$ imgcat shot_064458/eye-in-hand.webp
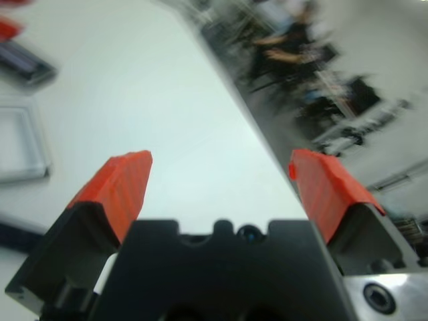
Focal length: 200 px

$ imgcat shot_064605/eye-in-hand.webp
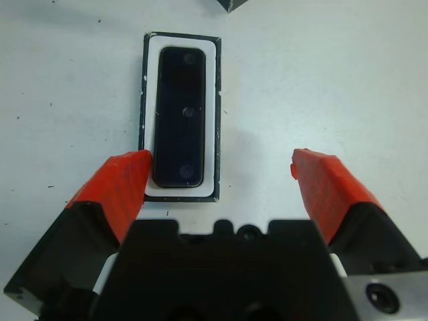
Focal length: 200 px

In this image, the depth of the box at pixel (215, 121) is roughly 0.125 metres.
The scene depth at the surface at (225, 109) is 0.149 metres.
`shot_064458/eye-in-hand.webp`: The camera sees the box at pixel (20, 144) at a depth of 0.227 metres.
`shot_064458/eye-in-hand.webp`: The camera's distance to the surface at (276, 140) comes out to 2.739 metres.
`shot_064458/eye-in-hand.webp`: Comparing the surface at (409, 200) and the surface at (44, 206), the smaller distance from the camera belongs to the surface at (44, 206).
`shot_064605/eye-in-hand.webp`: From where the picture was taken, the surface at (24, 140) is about 0.128 metres away.
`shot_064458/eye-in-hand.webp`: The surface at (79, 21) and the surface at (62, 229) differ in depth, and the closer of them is the surface at (62, 229).
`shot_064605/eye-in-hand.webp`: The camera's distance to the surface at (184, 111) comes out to 0.124 metres.
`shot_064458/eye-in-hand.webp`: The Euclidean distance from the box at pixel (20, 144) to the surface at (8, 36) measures 0.171 metres.
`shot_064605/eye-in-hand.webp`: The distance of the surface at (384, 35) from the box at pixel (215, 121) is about 0.182 metres.
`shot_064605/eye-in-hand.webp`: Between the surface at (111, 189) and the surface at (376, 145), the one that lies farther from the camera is the surface at (376, 145).
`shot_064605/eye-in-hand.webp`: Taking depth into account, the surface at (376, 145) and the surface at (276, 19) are 0.131 metres apart.
